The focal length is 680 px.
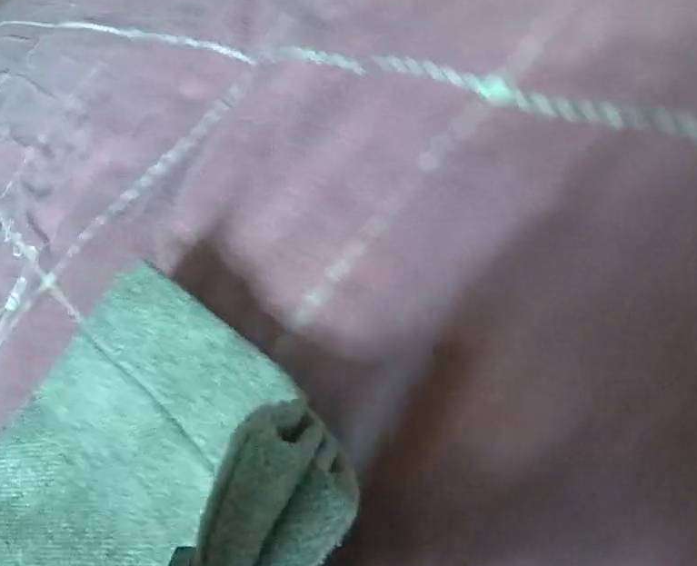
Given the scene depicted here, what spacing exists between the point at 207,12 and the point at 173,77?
2.65 inches

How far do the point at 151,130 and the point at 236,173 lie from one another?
0.290ft

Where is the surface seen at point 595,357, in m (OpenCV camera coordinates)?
(0.060, 0.016, 0.158)

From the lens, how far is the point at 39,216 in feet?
1.11

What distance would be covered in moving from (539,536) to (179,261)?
0.552 ft

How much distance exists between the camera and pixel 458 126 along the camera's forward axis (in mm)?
230

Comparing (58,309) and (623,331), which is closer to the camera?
(623,331)

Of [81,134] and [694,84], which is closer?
[694,84]

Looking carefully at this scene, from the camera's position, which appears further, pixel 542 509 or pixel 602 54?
pixel 602 54

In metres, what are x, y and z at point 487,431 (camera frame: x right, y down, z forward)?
(0.034, 0.034, 0.158)

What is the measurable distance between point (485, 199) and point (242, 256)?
8.6 centimetres

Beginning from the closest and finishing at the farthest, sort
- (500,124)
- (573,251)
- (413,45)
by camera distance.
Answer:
(573,251), (500,124), (413,45)

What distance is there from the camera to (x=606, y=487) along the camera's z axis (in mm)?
138

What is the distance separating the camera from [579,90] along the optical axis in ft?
0.71

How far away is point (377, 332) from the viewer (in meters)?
0.19

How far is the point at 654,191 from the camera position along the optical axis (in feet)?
0.59

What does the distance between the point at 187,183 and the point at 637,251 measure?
18.5 cm

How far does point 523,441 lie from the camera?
6.00 inches

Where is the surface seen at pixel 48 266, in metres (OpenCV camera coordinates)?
(-0.140, -0.011, 0.300)

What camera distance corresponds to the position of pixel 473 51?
25.2cm

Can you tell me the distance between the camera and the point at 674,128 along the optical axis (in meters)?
0.19

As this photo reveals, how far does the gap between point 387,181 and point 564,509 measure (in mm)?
126

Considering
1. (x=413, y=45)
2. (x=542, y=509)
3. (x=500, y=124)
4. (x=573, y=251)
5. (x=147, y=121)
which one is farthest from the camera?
(x=147, y=121)
